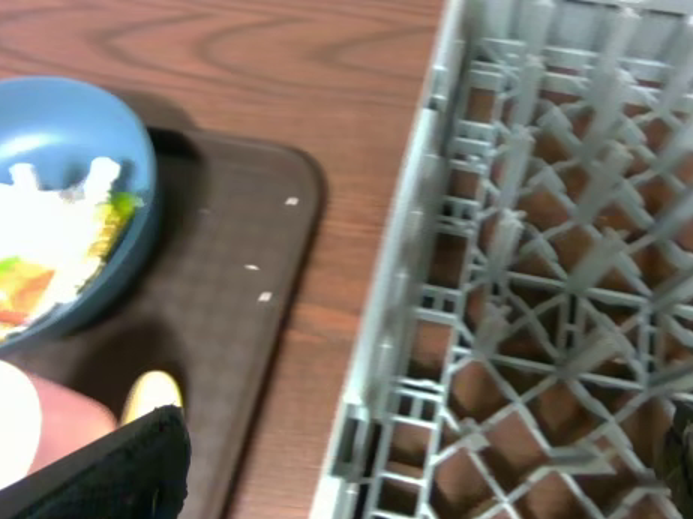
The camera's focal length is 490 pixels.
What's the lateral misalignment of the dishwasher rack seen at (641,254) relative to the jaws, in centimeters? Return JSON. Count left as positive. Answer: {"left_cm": -15.0}
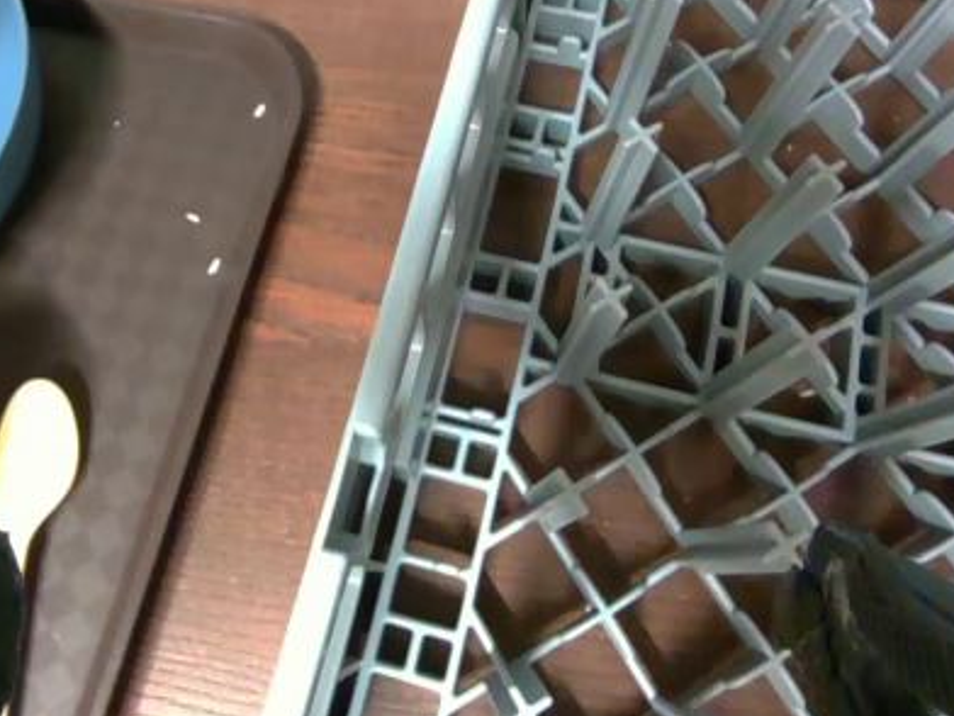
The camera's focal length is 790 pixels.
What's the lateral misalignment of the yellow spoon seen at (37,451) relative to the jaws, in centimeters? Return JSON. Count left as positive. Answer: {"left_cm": 13.4}
